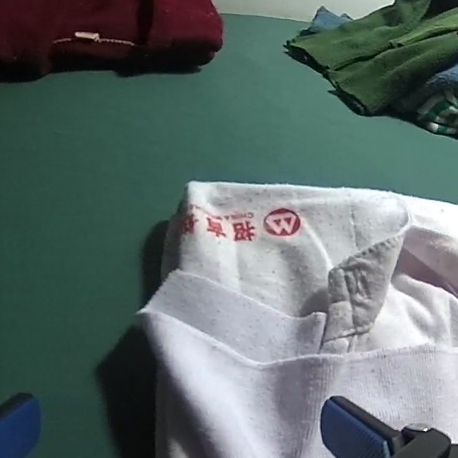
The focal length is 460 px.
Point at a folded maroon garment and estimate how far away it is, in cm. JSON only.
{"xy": [92, 30], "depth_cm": 39.6}
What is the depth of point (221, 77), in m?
0.41
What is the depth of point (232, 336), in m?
0.20
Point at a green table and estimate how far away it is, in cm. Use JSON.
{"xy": [49, 202], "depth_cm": 28.5}
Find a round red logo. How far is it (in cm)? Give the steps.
Position in the image: (282, 223)
Endpoints: (263, 222), (301, 222)
Apparent span = 301 − 263 = 38 px
Real span ≈ 1.9 cm
Distance from the camera = focal length × real span / apparent span = 460 × 1.9 / 38 = 23.0 cm
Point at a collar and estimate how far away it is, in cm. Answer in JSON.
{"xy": [436, 389], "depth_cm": 17.6}
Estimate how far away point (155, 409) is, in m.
0.20
